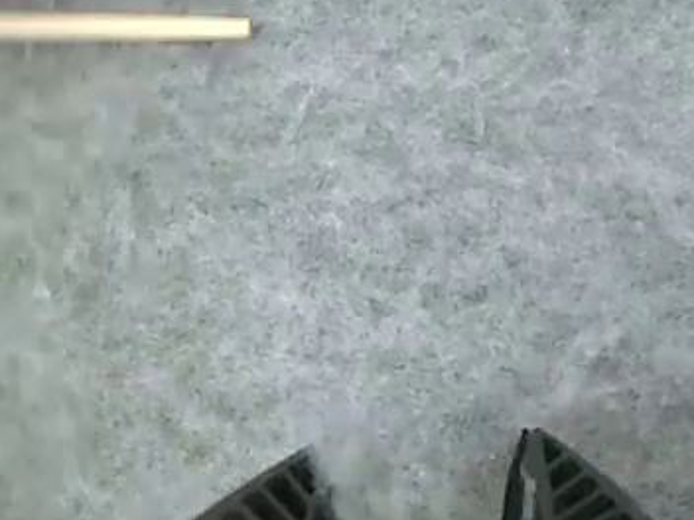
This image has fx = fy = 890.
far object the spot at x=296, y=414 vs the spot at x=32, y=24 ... the spot at x=32, y=24
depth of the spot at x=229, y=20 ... 23.5cm
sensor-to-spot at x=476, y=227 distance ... 20.2cm
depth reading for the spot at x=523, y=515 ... 12.3cm
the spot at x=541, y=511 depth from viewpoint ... 11.7cm
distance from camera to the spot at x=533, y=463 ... 12.8cm
